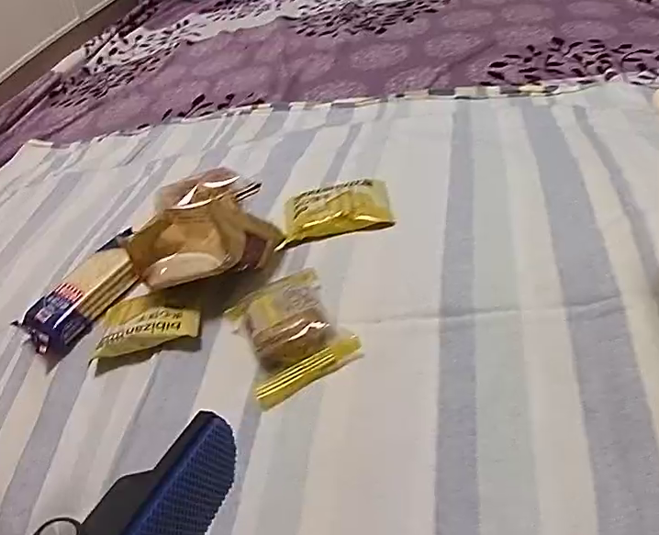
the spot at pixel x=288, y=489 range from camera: 23.5 centimetres
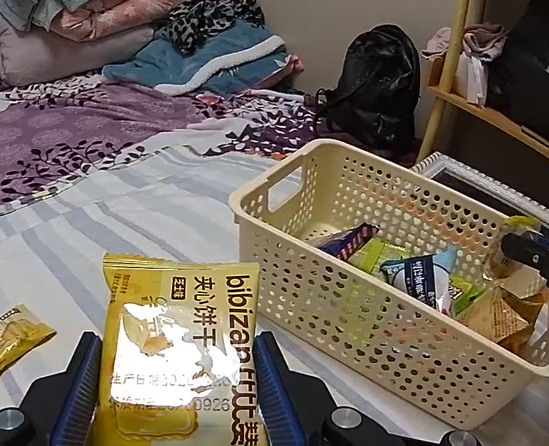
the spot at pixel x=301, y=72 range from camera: 131.5 centimetres
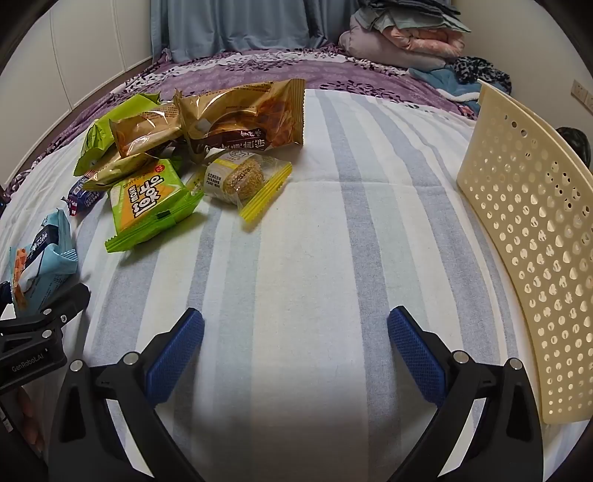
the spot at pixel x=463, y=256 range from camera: 12.9 centimetres
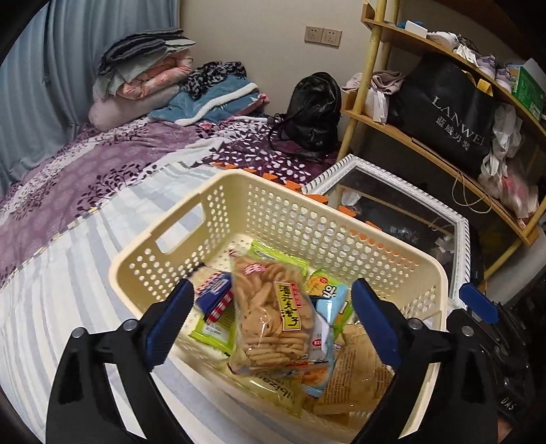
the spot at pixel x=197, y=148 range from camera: 69.2 centimetres
